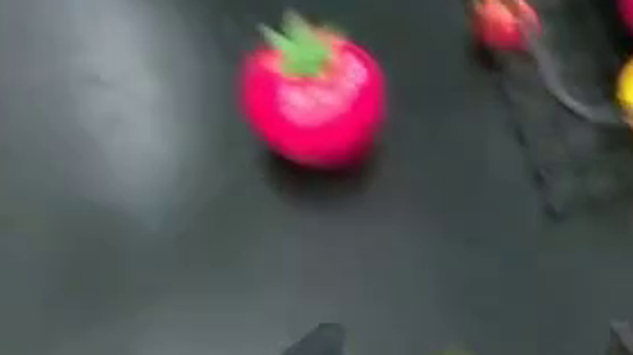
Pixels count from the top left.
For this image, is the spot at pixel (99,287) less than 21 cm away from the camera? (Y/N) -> N
